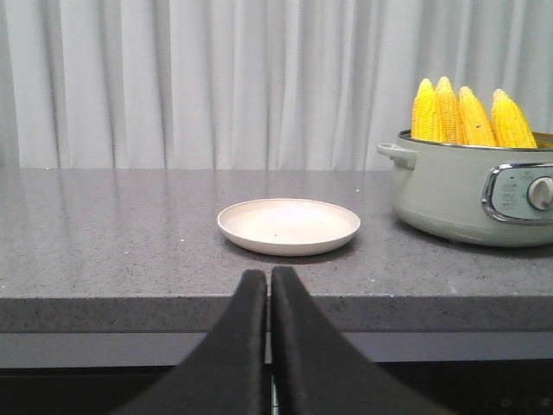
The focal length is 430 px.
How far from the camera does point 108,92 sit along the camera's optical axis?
3.310ft

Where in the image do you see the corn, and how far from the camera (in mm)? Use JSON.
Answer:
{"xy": [471, 115], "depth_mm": 680}

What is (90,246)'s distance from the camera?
0.553m

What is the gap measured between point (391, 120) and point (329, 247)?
0.598m

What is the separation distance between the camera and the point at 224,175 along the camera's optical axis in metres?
0.974

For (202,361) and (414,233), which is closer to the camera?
(202,361)

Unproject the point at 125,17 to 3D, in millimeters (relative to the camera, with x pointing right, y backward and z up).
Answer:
(-313, -949, 375)

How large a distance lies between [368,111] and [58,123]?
2.435 feet

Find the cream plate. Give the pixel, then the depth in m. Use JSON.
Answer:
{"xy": [289, 226], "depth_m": 0.612}

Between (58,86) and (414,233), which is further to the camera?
(58,86)

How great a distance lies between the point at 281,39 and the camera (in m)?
0.982

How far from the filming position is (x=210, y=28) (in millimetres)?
982

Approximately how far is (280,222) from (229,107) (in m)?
0.469

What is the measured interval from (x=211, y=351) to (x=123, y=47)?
1003mm

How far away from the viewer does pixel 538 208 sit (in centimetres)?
50.4

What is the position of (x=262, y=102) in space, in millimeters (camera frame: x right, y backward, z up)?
(-13, -1012, 203)

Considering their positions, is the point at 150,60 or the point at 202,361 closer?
the point at 202,361

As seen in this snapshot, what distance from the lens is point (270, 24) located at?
3.209 feet

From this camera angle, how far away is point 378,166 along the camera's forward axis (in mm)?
1052
